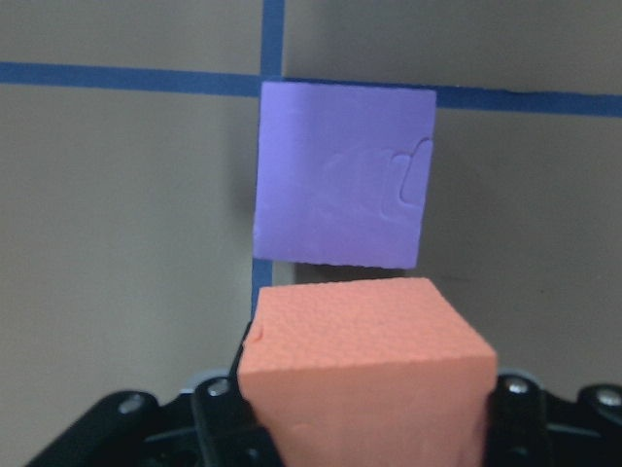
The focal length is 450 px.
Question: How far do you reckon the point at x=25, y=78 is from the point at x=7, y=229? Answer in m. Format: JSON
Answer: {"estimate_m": 0.072}

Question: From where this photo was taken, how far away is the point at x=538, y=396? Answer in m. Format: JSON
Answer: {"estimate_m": 0.104}

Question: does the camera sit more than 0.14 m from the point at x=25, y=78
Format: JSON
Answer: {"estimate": true}

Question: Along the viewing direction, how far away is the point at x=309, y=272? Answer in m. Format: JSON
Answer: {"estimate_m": 0.218}

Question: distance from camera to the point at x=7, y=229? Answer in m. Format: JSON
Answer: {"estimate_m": 0.219}

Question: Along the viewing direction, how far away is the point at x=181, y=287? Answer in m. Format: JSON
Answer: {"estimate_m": 0.222}

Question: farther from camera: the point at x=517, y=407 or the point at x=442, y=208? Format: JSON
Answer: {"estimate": "point at x=442, y=208"}

